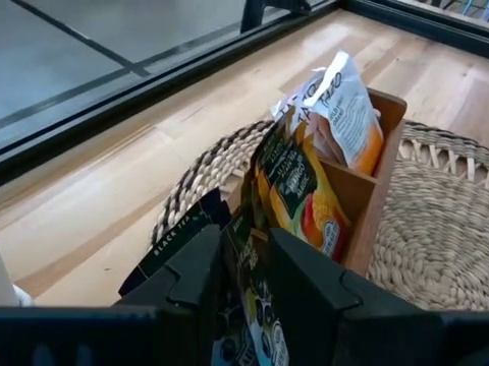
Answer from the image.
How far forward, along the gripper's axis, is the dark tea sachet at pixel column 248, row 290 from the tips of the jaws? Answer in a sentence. The dark tea sachet at pixel column 248, row 290 lies ahead of the gripper tips, along the gripper axis, by 0.4 inches.
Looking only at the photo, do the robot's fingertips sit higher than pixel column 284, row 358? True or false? True.
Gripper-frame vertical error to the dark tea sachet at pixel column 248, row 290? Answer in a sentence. The up/down move of the end effector in its own frame that lines it up with the dark tea sachet at pixel column 248, row 290 is 1.0 inches down.
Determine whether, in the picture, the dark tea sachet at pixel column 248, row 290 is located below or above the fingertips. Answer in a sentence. The dark tea sachet at pixel column 248, row 290 appears below the fingertips in the picture.
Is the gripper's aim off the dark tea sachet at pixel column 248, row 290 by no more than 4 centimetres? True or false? true
